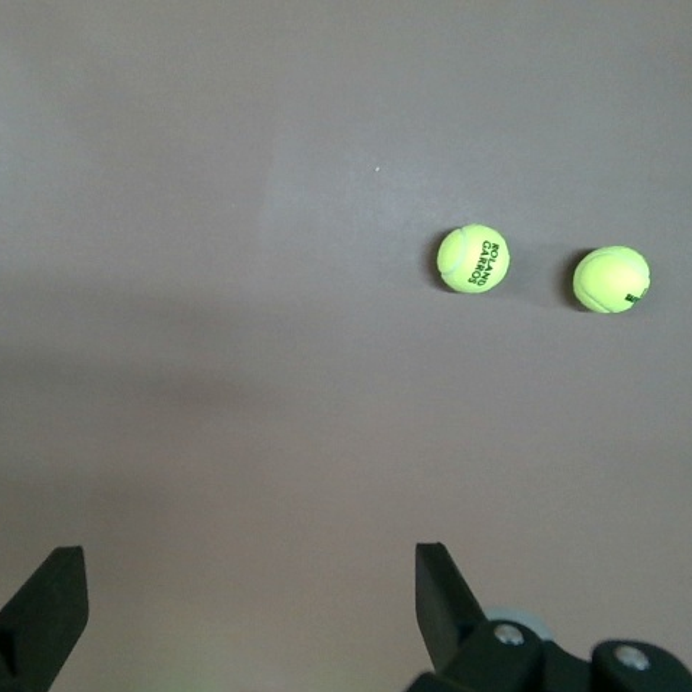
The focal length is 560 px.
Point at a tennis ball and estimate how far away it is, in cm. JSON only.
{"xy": [474, 259], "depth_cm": 54.5}
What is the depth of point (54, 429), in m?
0.640
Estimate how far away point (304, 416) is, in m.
0.631
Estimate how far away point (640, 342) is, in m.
0.610
